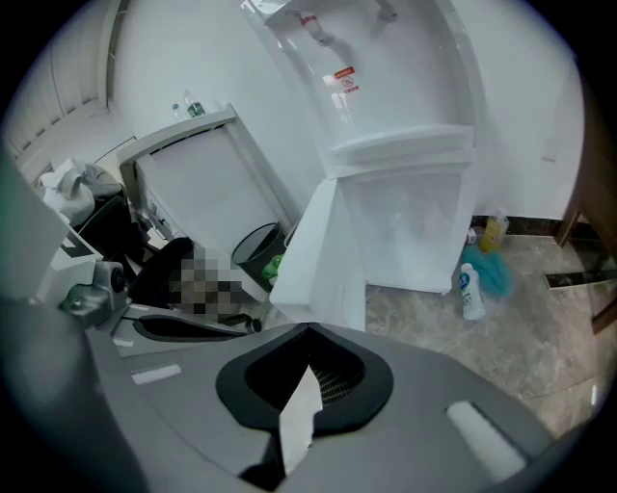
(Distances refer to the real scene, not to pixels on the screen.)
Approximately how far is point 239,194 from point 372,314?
2.259ft

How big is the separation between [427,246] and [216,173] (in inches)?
28.78

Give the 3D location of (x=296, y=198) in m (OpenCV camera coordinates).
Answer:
(-0.062, -0.233, 0.670)

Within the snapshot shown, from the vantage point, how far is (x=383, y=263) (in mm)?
405

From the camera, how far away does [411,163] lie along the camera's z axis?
0.18 meters

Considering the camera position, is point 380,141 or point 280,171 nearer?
point 380,141

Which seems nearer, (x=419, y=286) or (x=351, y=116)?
(x=351, y=116)

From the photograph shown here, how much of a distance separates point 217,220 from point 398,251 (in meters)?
0.62

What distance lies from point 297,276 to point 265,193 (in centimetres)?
63.9

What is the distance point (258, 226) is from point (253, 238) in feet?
0.21

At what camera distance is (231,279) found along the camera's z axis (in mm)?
556

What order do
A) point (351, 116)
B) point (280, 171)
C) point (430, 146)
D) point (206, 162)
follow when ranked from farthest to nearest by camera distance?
point (280, 171) → point (206, 162) → point (351, 116) → point (430, 146)

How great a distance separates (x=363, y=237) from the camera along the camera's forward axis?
37.2 cm

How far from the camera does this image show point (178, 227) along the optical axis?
392 mm

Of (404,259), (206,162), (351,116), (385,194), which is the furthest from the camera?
(206,162)

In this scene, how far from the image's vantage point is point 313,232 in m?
0.16

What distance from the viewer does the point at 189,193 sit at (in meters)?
0.40

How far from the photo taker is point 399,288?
43.9 centimetres

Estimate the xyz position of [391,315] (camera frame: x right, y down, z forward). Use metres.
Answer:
(0.257, 0.211, 0.395)

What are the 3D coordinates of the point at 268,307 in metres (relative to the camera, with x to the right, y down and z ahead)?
(-0.189, 0.277, 0.631)

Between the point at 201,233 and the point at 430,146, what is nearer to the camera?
the point at 430,146

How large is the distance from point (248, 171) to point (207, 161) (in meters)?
0.19

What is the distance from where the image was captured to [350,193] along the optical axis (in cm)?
29.1
